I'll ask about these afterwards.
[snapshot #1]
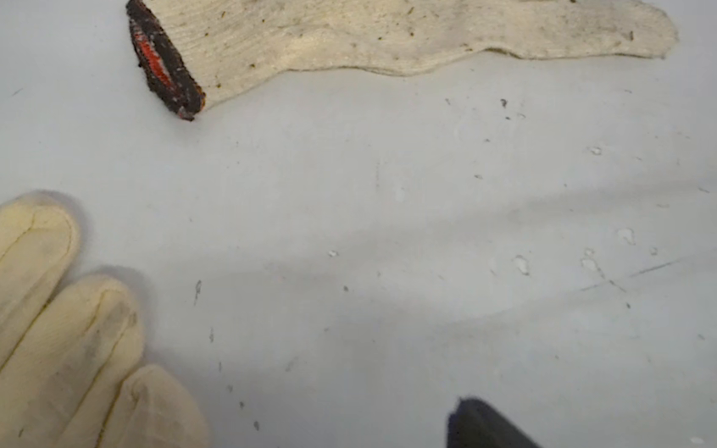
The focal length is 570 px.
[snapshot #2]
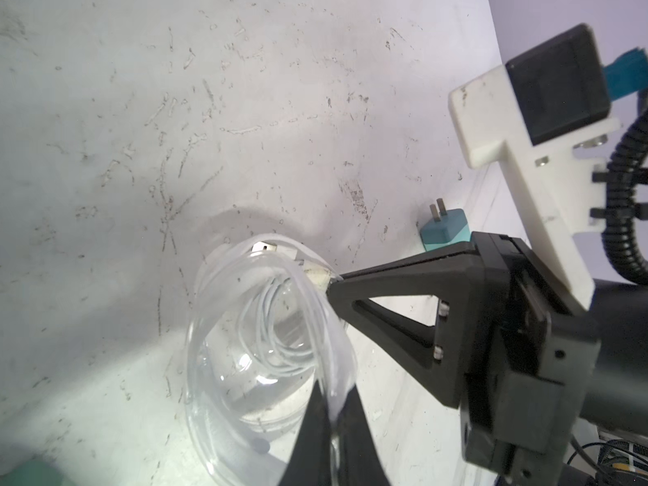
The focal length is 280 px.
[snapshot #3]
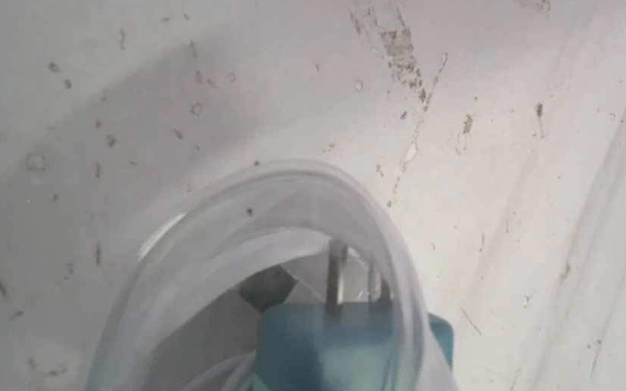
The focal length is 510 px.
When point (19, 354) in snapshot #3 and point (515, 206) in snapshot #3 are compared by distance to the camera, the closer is point (19, 354) in snapshot #3.
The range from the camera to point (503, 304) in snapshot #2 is 10.9 centimeters.
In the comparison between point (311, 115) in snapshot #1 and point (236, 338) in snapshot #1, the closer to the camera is point (236, 338) in snapshot #1.
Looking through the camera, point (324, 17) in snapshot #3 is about 14.6 centimeters away.
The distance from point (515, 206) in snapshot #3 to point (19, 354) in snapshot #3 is 15.6 centimeters.
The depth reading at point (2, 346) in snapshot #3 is 11.0 centimeters.
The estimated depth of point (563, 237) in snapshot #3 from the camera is 20.0 centimeters.
